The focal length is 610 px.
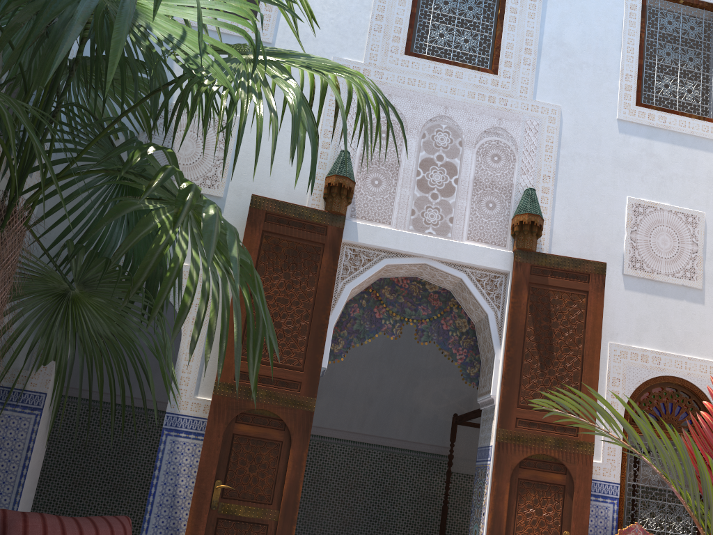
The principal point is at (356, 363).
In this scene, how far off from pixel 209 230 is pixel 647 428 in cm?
217

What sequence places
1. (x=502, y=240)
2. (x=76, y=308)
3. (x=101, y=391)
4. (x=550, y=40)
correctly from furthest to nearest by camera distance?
1. (x=550, y=40)
2. (x=502, y=240)
3. (x=101, y=391)
4. (x=76, y=308)

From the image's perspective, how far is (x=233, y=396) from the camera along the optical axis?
3.38 m

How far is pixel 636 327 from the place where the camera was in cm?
390

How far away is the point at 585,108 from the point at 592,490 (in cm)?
255

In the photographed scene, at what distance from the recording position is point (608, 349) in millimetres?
3839

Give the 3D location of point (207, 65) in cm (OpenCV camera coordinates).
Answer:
(-53, -107, 218)

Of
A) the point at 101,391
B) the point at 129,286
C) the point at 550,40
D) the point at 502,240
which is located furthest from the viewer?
the point at 550,40

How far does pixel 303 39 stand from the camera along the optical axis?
3975mm

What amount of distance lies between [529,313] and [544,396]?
51 centimetres

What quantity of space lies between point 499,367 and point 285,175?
1.78 m

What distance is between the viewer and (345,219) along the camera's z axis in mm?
3776

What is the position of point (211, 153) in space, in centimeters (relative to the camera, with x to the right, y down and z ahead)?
(-89, -129, 374)

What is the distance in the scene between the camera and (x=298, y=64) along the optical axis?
2430mm

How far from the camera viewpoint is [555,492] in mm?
3533

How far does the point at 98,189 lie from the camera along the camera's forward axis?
10.7ft

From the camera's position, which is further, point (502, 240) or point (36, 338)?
point (502, 240)

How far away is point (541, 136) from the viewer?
4.06 m

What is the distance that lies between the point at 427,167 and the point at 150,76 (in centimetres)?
179

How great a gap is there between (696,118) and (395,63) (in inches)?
84.4

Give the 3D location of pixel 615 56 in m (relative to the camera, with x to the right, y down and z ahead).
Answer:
(1.81, -2.15, 4.26)

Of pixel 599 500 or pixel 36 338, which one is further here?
pixel 599 500

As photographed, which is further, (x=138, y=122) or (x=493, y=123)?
(x=493, y=123)
